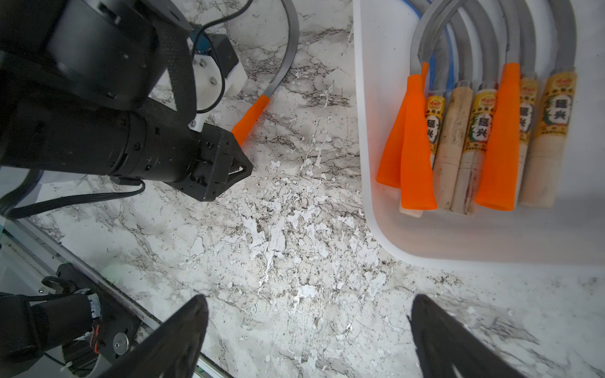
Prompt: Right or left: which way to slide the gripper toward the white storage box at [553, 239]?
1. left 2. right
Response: 2

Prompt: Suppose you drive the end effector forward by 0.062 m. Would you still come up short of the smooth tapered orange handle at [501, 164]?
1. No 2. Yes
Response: 2

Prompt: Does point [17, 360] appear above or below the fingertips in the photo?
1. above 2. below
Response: 2

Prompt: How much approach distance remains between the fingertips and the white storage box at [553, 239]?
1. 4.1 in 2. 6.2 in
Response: 1

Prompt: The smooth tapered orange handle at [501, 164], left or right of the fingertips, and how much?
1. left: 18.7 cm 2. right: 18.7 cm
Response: 2

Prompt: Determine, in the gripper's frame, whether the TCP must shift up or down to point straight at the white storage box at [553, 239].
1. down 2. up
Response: 1

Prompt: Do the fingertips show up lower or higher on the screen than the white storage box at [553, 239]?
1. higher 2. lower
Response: 2

